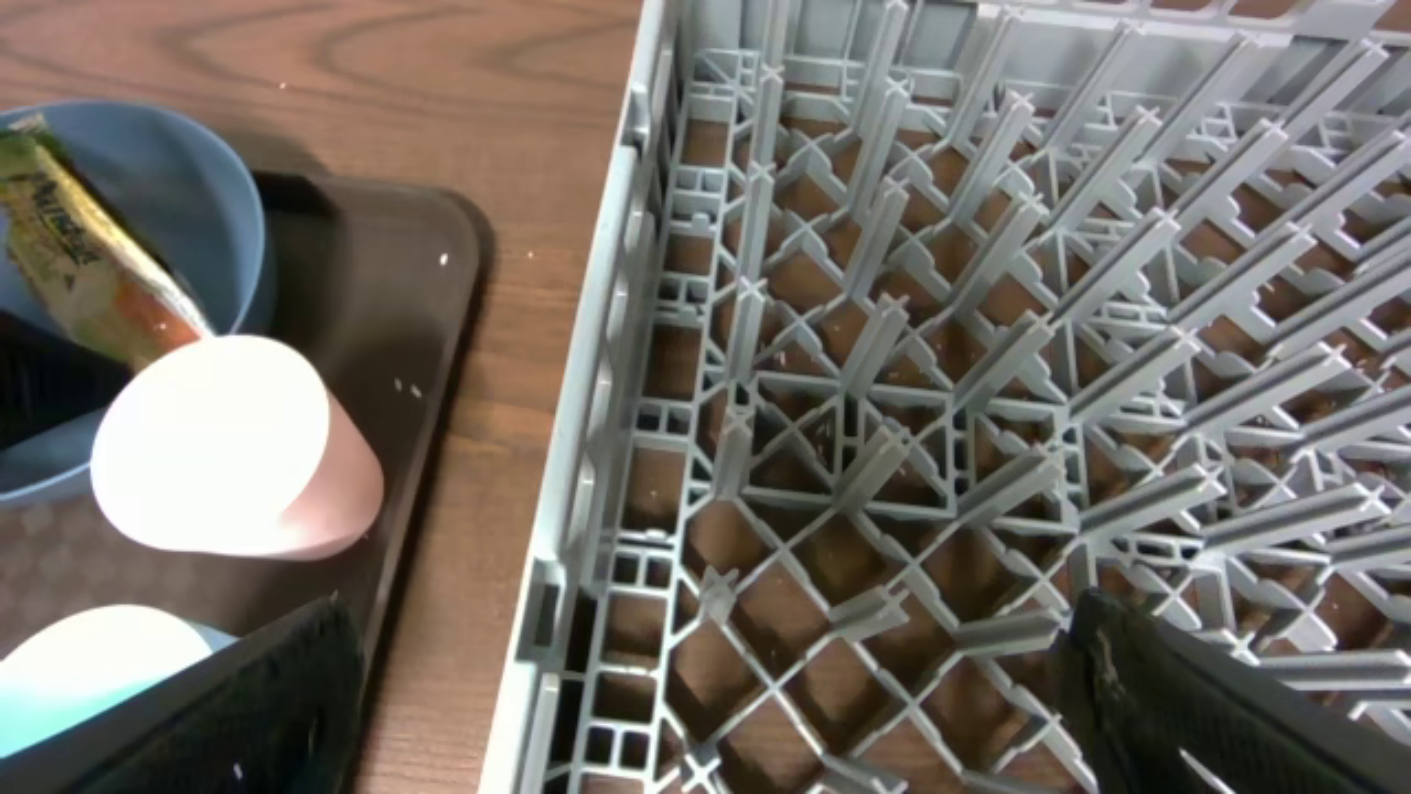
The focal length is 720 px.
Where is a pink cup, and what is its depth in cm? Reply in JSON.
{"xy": [237, 473], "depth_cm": 23.5}
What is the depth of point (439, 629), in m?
0.30
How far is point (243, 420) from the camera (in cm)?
24.2
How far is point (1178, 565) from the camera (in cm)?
29.5
